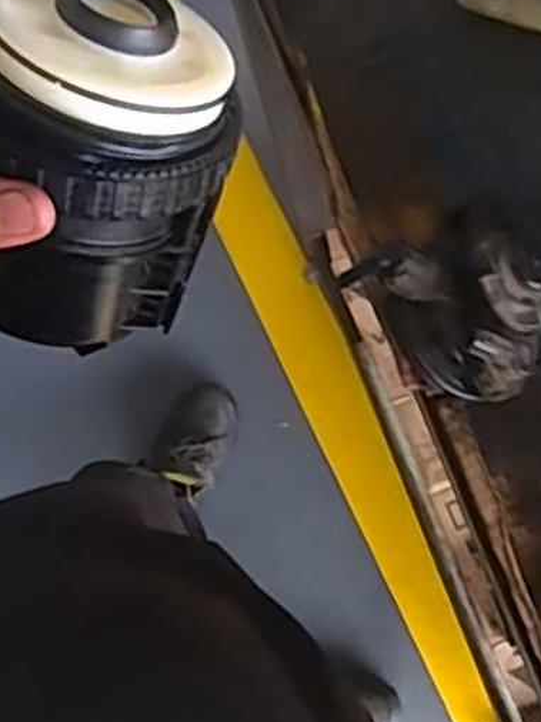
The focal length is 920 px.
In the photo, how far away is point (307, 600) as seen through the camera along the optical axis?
1.37m

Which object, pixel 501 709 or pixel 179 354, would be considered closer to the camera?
pixel 501 709

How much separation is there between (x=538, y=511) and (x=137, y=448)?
92.3 cm

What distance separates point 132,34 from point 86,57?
0.65 inches

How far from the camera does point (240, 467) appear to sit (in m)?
1.41

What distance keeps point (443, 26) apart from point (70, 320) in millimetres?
408

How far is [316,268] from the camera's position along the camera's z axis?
140.1cm

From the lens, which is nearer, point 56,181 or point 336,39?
point 56,181

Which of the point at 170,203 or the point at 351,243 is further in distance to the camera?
the point at 351,243

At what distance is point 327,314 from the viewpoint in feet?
4.60

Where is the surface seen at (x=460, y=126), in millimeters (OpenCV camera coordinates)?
(131, -161, 623)

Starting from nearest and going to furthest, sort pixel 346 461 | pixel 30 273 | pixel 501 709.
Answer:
pixel 30 273, pixel 501 709, pixel 346 461

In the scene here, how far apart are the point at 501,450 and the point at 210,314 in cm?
87.3

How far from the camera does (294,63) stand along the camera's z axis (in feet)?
1.90

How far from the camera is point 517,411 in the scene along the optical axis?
56.6cm

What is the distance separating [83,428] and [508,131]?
0.94 metres

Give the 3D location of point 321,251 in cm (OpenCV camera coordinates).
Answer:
(8.0, -16.4, 139.0)

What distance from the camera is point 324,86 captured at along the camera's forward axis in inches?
24.86

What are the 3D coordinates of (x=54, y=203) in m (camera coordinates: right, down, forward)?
(-0.067, -0.050, 0.303)

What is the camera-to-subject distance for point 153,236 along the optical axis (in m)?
0.34

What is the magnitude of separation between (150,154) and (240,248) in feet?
3.50

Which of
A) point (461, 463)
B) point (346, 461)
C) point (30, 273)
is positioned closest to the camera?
point (30, 273)

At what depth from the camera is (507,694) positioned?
1.22m
